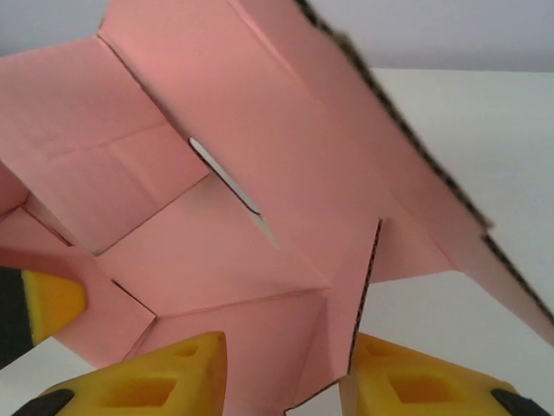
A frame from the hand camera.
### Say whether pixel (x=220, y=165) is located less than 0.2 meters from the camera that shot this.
Yes

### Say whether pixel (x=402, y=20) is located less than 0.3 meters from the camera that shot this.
No

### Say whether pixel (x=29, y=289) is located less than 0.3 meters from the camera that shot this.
Yes

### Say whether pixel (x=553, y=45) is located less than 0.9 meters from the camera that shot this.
Yes

